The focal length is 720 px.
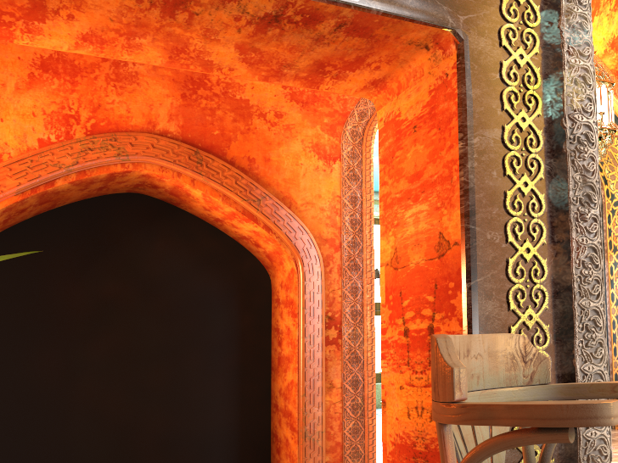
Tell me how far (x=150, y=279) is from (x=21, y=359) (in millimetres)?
1112

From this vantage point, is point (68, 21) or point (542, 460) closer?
point (542, 460)

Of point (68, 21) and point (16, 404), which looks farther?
point (16, 404)

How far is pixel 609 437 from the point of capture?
341 centimetres

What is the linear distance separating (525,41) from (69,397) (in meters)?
4.81

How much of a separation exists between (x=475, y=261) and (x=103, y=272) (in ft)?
13.9

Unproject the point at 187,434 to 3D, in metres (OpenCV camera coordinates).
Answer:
(-1.00, 1.80, 6.88)

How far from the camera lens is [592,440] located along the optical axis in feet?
11.1

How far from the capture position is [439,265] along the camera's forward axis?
12.2 ft

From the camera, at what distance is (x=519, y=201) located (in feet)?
11.7

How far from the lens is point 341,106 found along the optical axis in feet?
22.6

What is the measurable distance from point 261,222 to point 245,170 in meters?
0.46

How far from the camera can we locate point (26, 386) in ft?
21.7

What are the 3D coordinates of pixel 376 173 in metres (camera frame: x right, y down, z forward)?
(1.21, -1.09, 13.76)

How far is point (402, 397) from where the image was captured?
4.08 metres

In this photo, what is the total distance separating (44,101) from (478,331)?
4133mm

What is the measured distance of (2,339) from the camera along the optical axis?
6.64 metres

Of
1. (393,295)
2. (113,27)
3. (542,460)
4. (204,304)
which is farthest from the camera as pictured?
(204,304)

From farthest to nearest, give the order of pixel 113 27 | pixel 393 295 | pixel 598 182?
pixel 393 295 > pixel 113 27 > pixel 598 182

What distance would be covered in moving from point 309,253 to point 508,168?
3.17 meters

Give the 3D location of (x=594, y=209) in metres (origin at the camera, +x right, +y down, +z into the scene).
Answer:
(1.47, -0.13, 3.60)

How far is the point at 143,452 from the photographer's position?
676 centimetres
